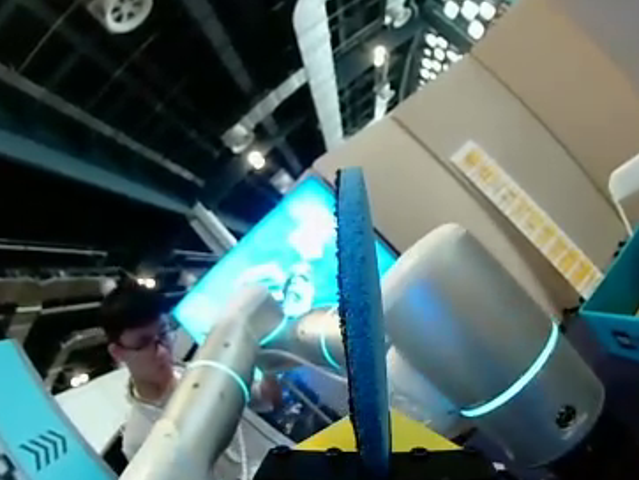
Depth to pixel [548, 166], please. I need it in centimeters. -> 212.4 centimeters
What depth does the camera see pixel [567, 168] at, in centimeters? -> 211.0 centimeters
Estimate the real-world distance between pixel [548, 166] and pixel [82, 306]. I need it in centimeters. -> 750.7 centimeters
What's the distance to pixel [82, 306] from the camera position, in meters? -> 6.073 meters
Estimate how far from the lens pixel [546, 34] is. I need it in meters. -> 1.675 meters
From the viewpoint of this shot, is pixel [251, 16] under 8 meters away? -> Yes
